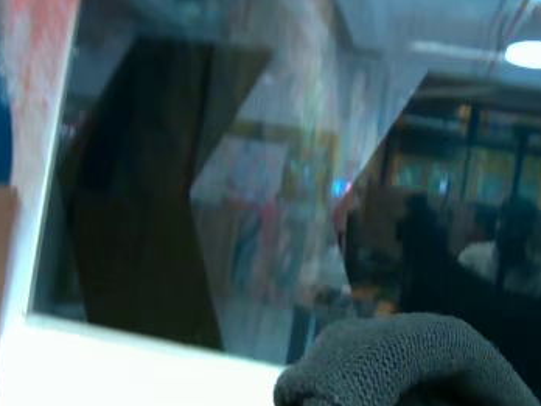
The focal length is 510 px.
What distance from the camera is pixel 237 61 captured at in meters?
0.695

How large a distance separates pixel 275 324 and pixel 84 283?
28.0 cm

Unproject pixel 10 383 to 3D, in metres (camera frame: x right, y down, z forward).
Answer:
(-0.348, 0.245, 0.758)

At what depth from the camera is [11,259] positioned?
739 millimetres

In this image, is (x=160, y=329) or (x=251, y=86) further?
(x=160, y=329)

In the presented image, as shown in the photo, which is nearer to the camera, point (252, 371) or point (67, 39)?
point (252, 371)

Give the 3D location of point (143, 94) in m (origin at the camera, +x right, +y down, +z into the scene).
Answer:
(-0.171, -0.151, 0.733)

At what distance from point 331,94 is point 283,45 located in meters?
0.093

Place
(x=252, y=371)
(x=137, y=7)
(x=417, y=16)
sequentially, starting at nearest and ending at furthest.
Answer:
1. (x=417, y=16)
2. (x=252, y=371)
3. (x=137, y=7)

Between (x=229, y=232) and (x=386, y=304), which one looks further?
(x=229, y=232)

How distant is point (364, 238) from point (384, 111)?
16.9 cm

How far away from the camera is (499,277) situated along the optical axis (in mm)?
612

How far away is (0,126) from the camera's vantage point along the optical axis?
26.73 inches

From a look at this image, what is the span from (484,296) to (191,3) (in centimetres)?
55.4

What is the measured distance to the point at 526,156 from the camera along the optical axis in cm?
59.8

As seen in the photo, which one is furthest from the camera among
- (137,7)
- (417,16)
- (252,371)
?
(137,7)

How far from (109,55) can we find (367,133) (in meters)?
0.378

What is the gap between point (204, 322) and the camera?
719 millimetres

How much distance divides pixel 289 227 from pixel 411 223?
16.1cm

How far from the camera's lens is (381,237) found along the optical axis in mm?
651

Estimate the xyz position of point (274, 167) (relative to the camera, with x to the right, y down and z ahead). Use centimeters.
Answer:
(0.7, -4.8, 68.6)

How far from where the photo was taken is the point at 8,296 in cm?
75.0

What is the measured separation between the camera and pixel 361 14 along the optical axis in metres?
0.649
